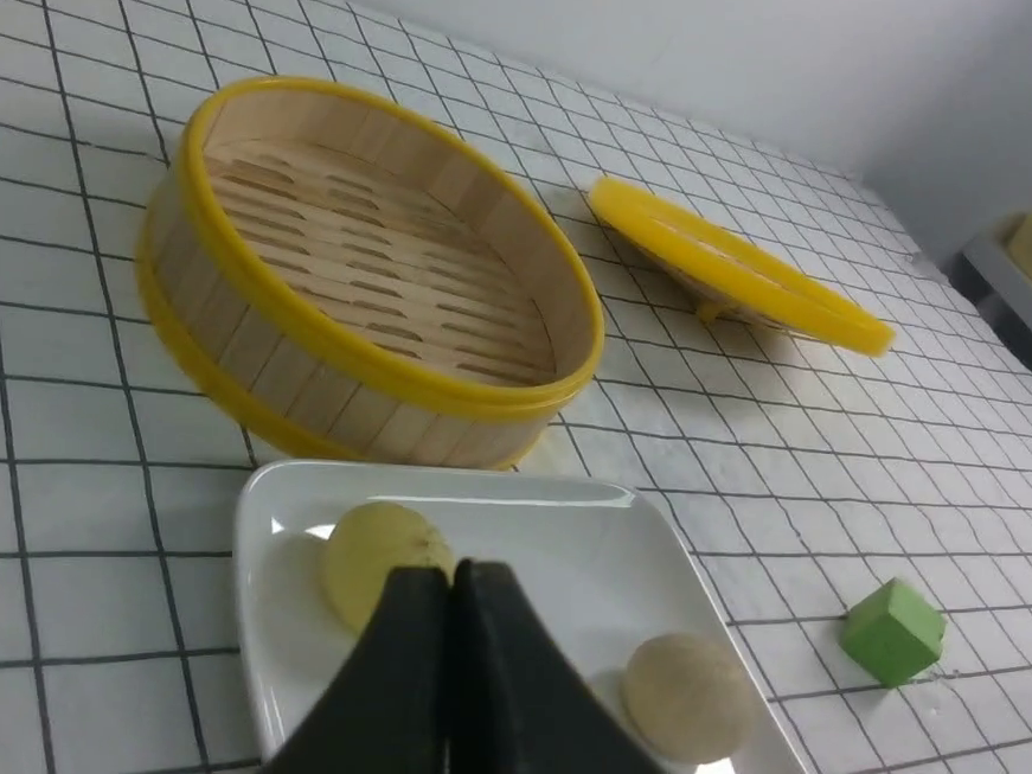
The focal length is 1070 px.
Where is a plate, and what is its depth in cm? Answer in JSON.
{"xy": [589, 547], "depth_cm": 50.2}
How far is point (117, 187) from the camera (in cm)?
52.9
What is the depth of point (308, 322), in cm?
42.0
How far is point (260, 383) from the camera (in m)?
0.443
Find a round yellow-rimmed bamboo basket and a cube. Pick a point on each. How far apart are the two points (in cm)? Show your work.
Round yellow-rimmed bamboo basket: pixel (369, 292), depth ≈ 52.2 cm
Cube: pixel (895, 624), depth ≈ 54.8 cm
Gap in the image plane ≈ 31.5 cm
Depth gap = 54.8 − 52.2 = 2.6 cm
Distance = √(gap in the image plane² + depth gap²) = √(31.5² + 2.6²) = 31.6 cm
